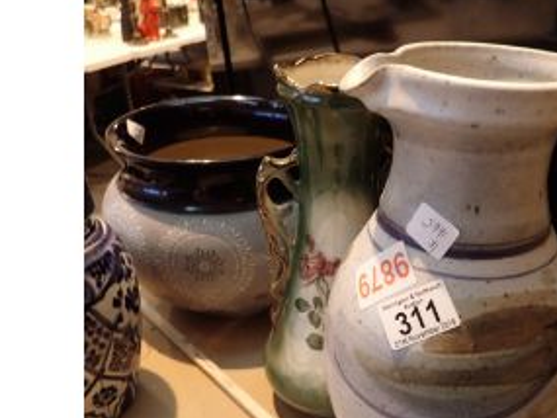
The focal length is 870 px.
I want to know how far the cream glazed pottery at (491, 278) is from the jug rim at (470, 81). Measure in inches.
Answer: 4.6 inches
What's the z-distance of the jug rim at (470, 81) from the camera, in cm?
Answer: 48.0 centimeters
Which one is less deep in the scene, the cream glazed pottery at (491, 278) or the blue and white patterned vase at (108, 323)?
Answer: the cream glazed pottery
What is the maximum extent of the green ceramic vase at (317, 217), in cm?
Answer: 26.5 centimeters
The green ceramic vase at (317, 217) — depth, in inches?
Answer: 25.9 inches
